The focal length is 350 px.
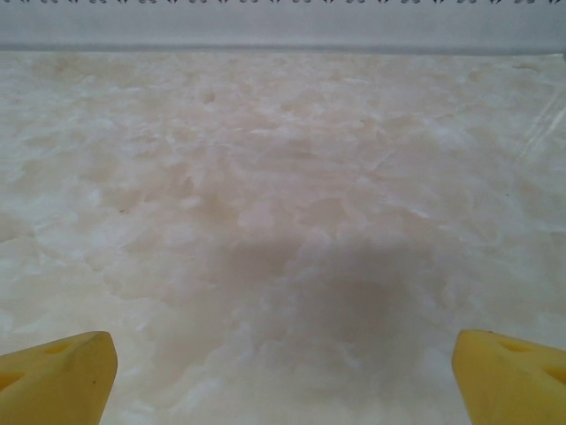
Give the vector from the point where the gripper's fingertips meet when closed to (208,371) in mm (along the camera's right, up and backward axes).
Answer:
(-45, -56, -110)

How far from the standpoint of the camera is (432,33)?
404mm

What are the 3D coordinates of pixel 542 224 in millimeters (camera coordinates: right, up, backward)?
(194, -6, -258)

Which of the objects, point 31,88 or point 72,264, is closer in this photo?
point 72,264

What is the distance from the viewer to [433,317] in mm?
219

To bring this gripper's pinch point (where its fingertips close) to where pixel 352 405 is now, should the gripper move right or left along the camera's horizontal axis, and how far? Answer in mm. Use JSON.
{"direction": "right", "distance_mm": 38}

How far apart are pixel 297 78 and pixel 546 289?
0.291 meters

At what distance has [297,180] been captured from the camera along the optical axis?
0.942 ft

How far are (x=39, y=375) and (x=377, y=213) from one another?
234mm

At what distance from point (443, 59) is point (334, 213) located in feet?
0.842

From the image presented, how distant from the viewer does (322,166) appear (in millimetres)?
296

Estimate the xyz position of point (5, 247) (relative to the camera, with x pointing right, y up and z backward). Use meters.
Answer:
(-0.207, -0.023, -0.257)

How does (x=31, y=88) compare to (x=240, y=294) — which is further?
(x=31, y=88)

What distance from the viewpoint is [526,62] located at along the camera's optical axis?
15.07 inches

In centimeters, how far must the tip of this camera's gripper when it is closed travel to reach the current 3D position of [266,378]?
12.2

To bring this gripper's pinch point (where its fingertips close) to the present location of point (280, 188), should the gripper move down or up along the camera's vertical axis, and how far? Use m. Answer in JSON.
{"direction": "up", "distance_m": 0.058}

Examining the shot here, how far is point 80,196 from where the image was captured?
0.283 m

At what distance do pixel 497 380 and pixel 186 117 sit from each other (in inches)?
12.83

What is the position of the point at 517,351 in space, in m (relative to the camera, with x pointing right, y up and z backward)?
(0.052, -0.030, -0.076)

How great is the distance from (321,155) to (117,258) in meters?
0.182

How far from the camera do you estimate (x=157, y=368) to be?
0.672ft

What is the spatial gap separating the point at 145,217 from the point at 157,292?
0.216 feet

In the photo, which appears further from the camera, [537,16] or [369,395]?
[537,16]

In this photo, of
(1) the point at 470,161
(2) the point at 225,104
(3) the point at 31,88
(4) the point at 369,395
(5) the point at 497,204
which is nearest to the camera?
(4) the point at 369,395

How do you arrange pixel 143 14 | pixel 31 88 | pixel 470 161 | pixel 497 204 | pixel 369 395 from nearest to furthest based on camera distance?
pixel 369 395
pixel 497 204
pixel 470 161
pixel 31 88
pixel 143 14

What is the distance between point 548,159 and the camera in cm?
29.6

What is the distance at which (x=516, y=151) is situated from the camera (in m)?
0.302
